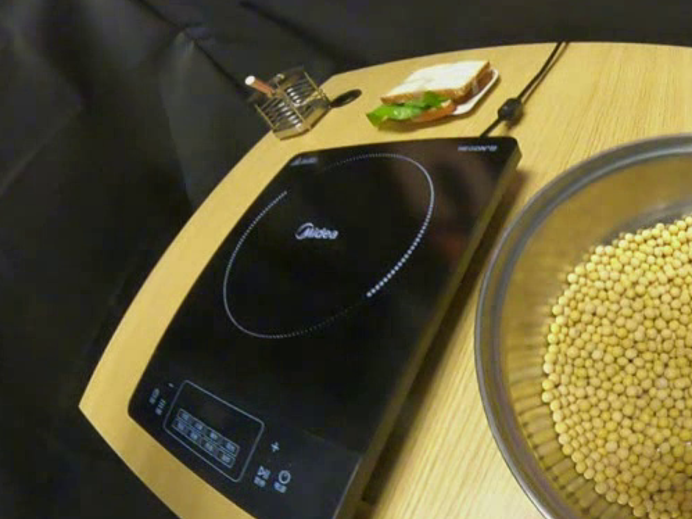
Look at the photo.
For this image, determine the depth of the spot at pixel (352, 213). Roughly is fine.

306 mm

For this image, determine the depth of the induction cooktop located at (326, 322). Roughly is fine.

248 mm

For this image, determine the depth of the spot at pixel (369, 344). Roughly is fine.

225 mm

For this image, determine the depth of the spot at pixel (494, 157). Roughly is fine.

281 mm

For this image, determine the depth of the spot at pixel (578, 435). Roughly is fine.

163 mm

